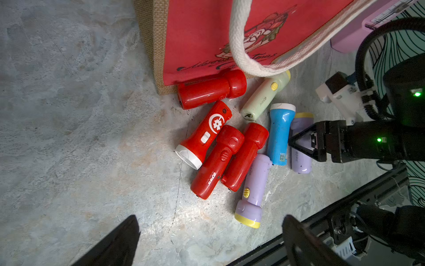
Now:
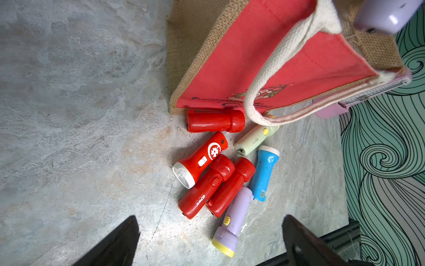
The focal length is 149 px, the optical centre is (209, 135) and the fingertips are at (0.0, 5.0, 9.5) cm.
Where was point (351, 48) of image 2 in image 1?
out of view
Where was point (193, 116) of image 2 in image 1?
[184, 90]
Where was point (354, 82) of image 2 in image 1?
out of view
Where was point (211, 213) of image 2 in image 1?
[228, 189]
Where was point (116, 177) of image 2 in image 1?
[121, 174]
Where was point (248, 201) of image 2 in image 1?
[267, 169]
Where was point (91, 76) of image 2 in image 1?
[65, 76]
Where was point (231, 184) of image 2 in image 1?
[244, 155]
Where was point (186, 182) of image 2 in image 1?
[192, 163]
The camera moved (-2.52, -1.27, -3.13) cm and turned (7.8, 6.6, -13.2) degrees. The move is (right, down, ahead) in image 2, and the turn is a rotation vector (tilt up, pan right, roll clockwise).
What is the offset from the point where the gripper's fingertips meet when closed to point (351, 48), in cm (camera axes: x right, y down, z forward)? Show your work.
Match in image 1: out of view, so can't triangulate
Depth by eye ≈ 12.3 cm
Right of the camera ≈ 11.8 cm
Down from the camera ≈ -6.7 cm
From the fingertips = (right, down, depth) - fingertips = (11.8, -6.7, 12.3) - (0.0, 5.0, 9.5) = (11.8, -11.7, 2.8) cm
Between the fingers? no
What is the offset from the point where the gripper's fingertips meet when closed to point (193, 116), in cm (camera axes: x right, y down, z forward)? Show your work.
Match in image 1: (184, 90)
Lens distortion: small
With the camera's turn undone = (184, 90) rotated by (-7.8, -6.6, 13.2) degrees = (176, 104)
Parallax in x = 176 - 193 = -17 px
Pixels from centre = 176 - 209 = -33 px
Depth = (focal length × move right - pixels from centre × move ahead) / parallax = (149 × (-2.52) - (-33) × (-3.13)) / (-17) = (-375.48 - 103.29) / (-17) = -478.77 / (-17) = 28.2 cm
Right of the camera ≈ -3.0 cm
Down from the camera ≈ -3.4 cm
From the fingertips = (right, down, depth) - fingertips = (-3.0, -3.4, 28.2) - (0.0, 5.0, 9.5) = (-3.0, -8.4, 18.7) cm
Between the fingers? no
